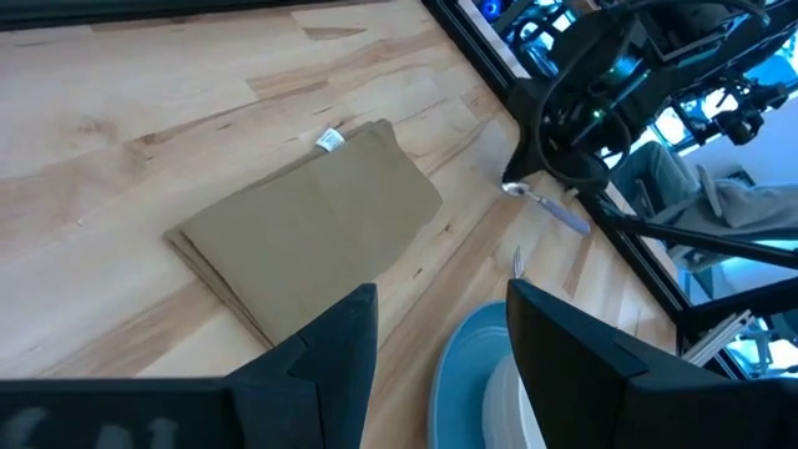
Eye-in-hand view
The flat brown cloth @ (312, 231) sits 22.2 cm from the gripper's fingertips.
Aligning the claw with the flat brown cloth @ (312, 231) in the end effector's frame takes 8.2 cm left and 5.4 cm down.
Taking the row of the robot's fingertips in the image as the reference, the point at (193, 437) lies below it.
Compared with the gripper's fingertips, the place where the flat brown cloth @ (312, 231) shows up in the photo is higher.
